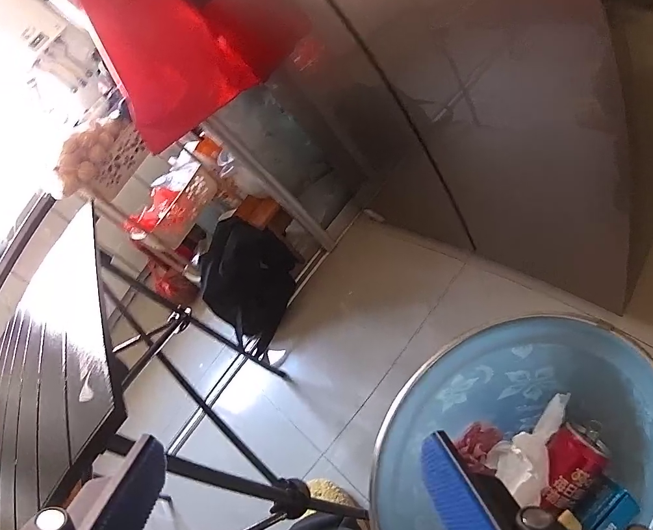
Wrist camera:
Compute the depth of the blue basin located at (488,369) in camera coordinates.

around 12.7in

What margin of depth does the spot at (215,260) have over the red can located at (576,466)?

around 38.6in

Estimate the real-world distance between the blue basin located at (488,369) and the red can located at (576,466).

around 4.6in

